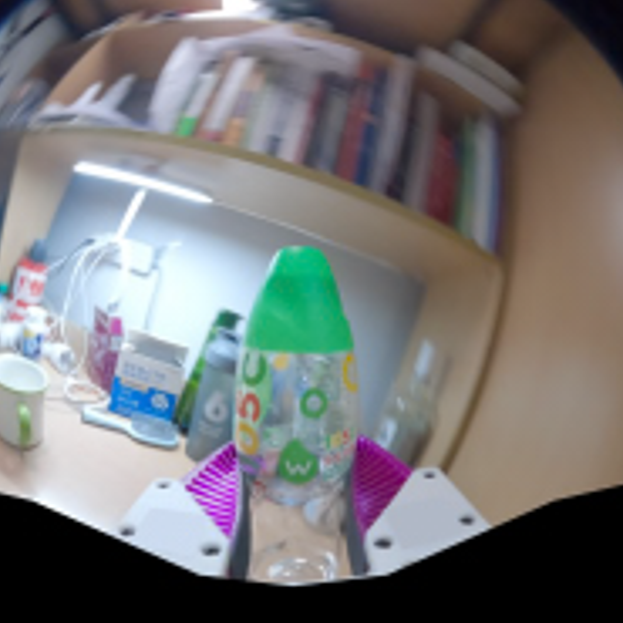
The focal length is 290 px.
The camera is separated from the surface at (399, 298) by 748 millimeters.
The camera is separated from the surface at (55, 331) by 494 millimeters.
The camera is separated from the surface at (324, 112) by 409 millimeters.
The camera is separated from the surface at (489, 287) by 410 millimeters.
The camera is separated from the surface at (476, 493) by 293 millimeters.
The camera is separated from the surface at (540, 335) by 297 millimeters.
